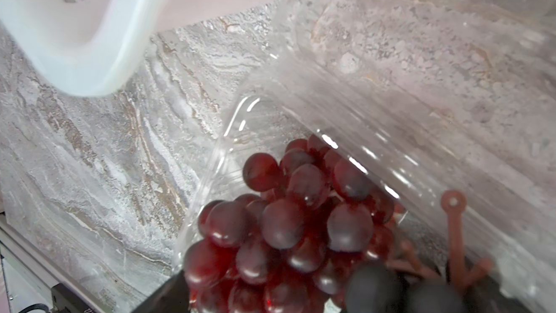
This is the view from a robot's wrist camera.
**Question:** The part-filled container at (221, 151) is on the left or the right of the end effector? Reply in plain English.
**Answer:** To line up with the part-filled container at (221, 151), the gripper must shift left.

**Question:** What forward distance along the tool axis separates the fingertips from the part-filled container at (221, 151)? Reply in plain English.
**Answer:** Projected onto the approach axis, the distance from the fingertips to the part-filled container at (221, 151) comes to 118 mm.

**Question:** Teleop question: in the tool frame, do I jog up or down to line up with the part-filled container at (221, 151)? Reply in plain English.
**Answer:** In the gripper's own frame, the vertical direction toward the part-filled container at (221, 151) is down.

